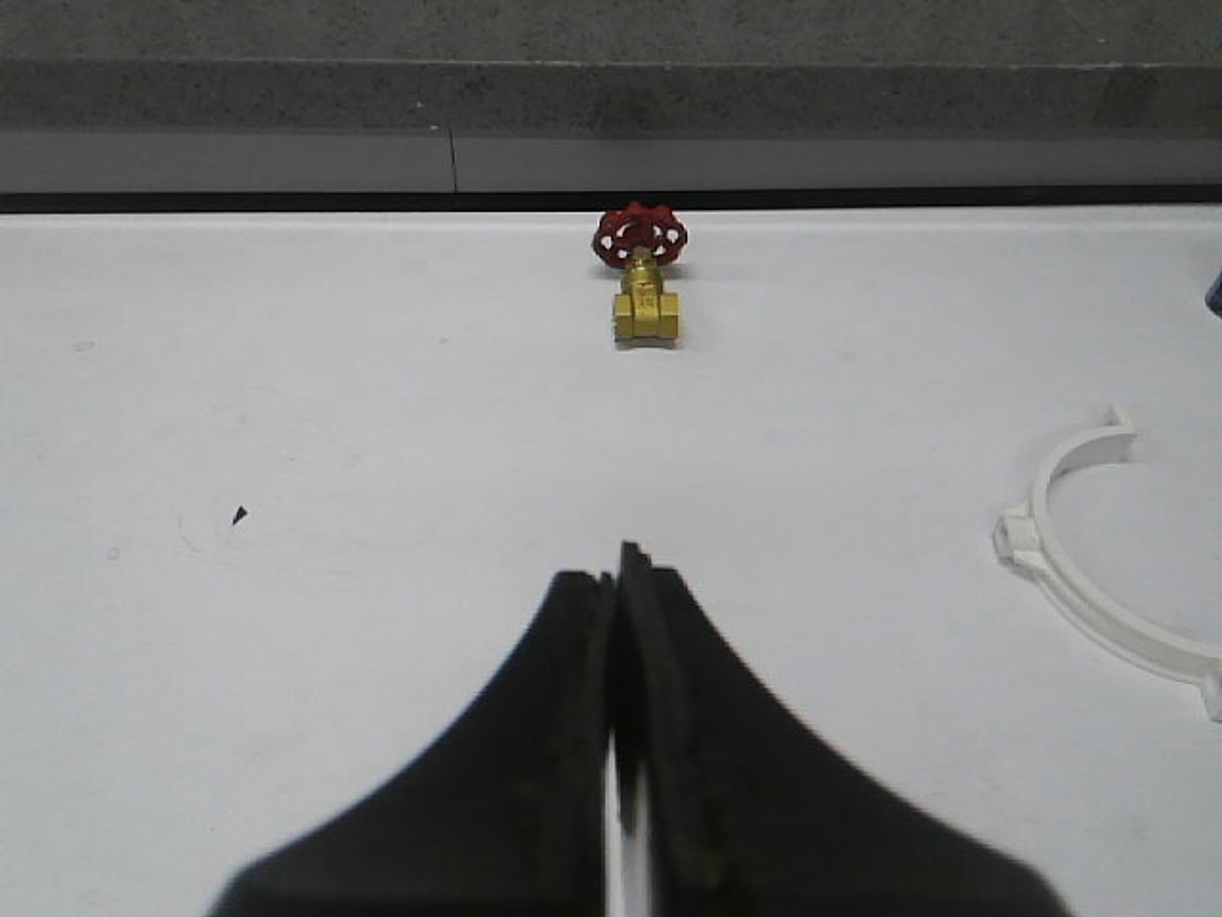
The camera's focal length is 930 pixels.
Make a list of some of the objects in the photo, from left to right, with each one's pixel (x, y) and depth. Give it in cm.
- brass valve with red handle: [636, 239]; 51.2 cm
- black object: [751, 814]; 6.6 cm
- white curved plastic part: [1024, 535]; 40.0 cm

